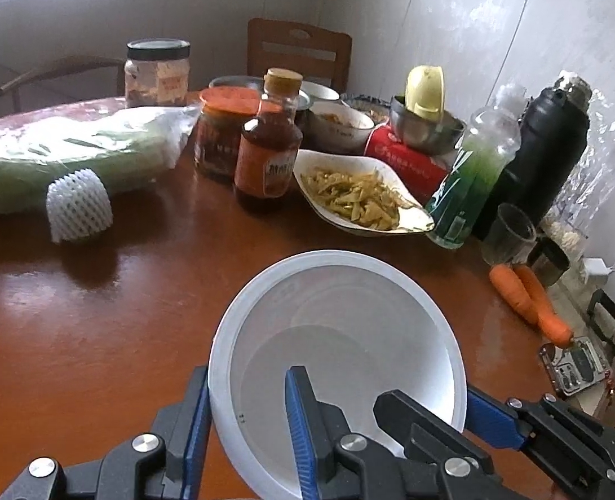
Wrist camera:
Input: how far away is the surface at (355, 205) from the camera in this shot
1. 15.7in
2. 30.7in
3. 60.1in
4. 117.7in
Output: 1
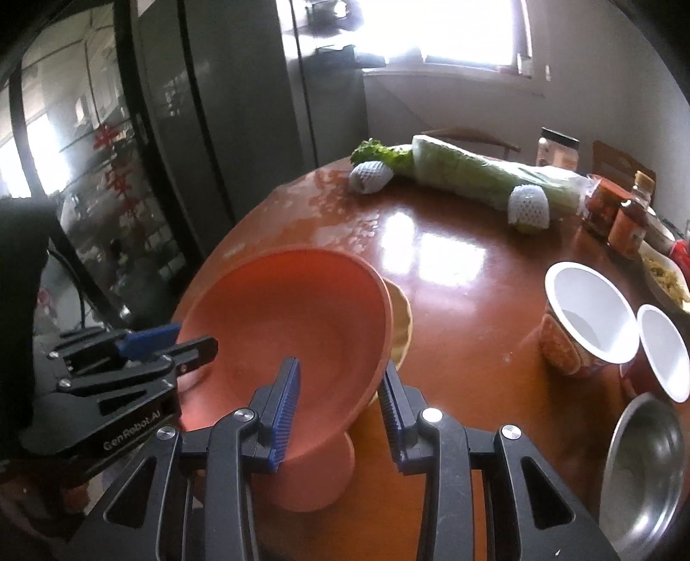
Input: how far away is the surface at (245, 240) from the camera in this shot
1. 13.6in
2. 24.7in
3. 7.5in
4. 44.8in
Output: 1
